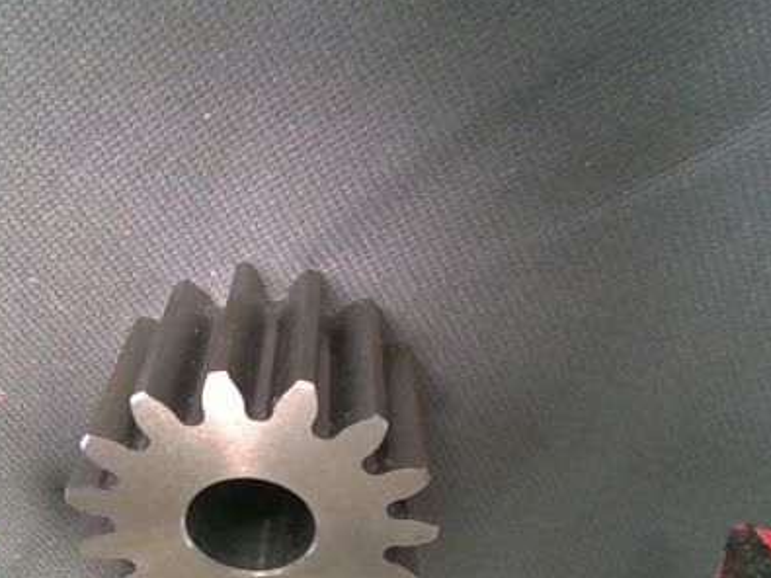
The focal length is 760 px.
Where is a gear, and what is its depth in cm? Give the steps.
Pixel: (252, 465)
Edge pixels: (106, 387), (436, 532)
Size in the image = sqrt((436 - 106)**2 + (532 - 387)**2) = 360 px
Real size ~ 4.0 cm
Distance from the camera = focal length * real size / size in the image = 760 * 4.0 / 360 = 8.4 cm
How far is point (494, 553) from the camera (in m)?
0.118
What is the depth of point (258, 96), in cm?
8.1
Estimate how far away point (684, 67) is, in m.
0.077
